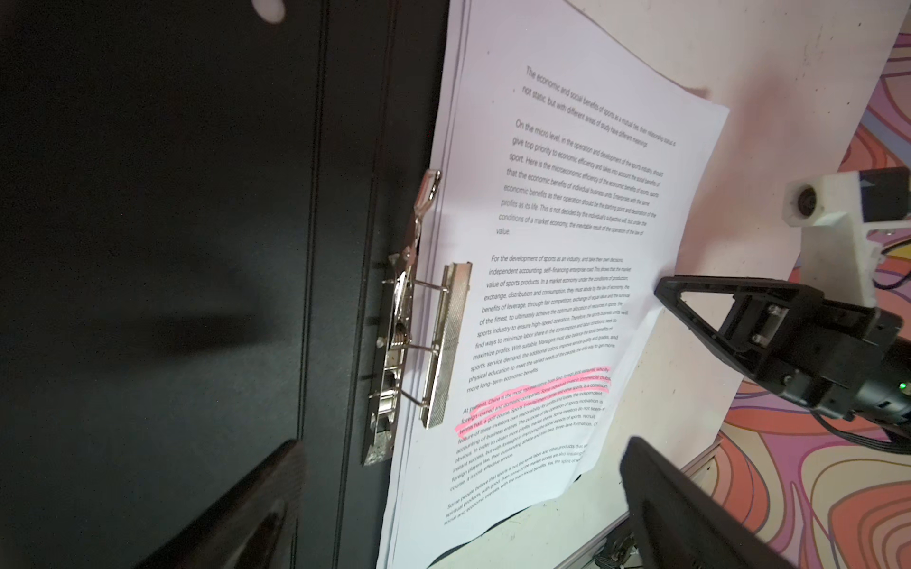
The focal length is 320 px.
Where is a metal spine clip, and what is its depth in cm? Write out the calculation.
Location: (396, 342)
Endpoints: (383, 314), (460, 329)
Apparent span = sqrt((460 - 383)^2 + (329 - 314)^2) = 78 px
Real span ≈ 3.2 cm
Depth = focal length * real span / apparent span = 320 * 3.2 / 78 = 13.1 cm
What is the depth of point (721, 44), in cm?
21.4
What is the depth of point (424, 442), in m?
0.17
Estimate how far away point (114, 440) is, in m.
0.10
